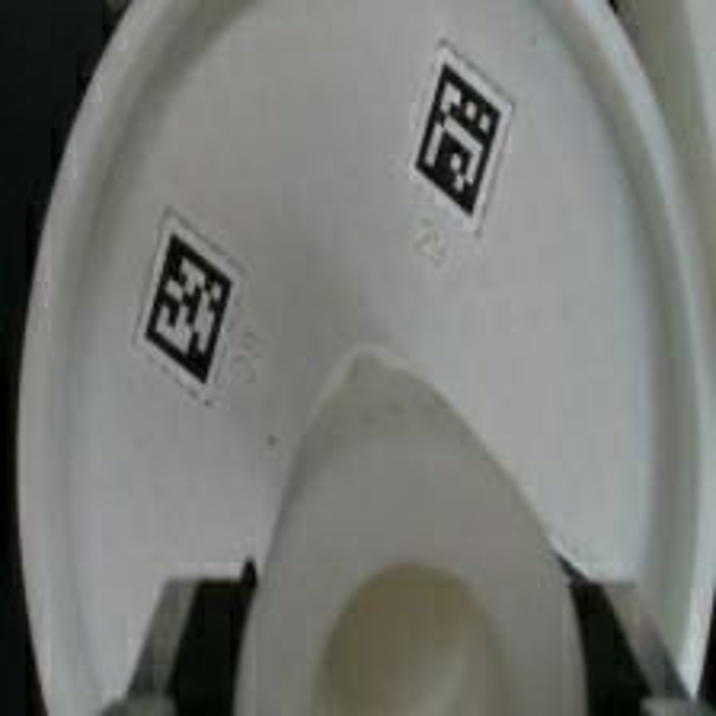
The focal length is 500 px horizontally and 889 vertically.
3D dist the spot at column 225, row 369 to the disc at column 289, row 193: 3.7 centimetres
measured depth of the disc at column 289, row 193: 15.8 centimetres
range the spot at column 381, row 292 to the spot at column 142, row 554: 8.8 centimetres
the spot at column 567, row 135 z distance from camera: 15.9 centimetres
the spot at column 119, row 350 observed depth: 15.7 centimetres
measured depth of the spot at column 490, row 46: 15.8 centimetres
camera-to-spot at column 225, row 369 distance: 15.8 centimetres
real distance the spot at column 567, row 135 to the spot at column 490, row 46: 2.9 centimetres
